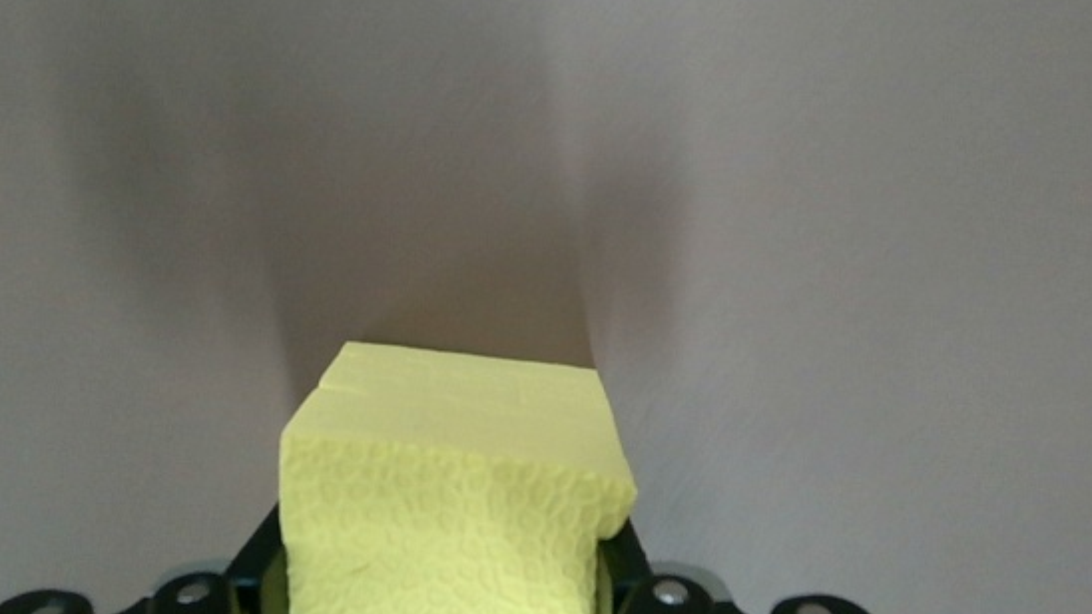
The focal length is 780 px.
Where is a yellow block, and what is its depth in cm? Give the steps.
Position in the image: (457, 483)
Edges: (284, 533), (594, 551)
Size in pixels = √((594 − 284)² + (551 − 533)²) = 311 px
Physical size ≈ 5.2 cm
Distance from the camera = focal length × physical size / size in pixels = 780 × 5.2 / 311 = 13.0 cm
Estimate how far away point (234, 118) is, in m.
0.18
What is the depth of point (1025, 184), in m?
0.17
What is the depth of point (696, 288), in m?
0.18
